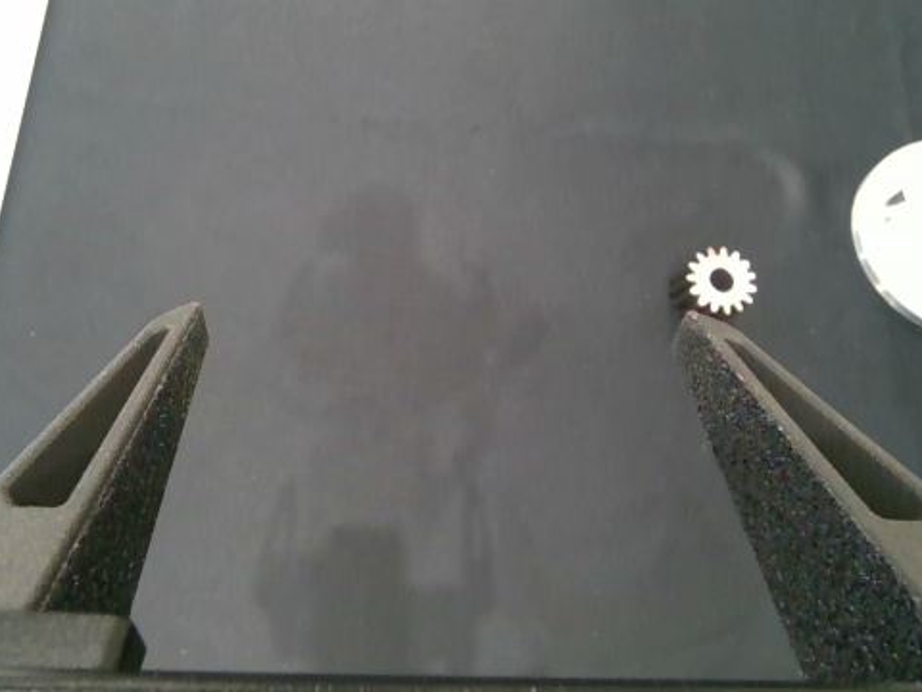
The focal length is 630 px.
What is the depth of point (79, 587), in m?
0.073
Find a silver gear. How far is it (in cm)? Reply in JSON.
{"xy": [725, 300], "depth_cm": 36.6}
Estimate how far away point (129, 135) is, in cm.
40.7
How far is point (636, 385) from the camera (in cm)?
37.9
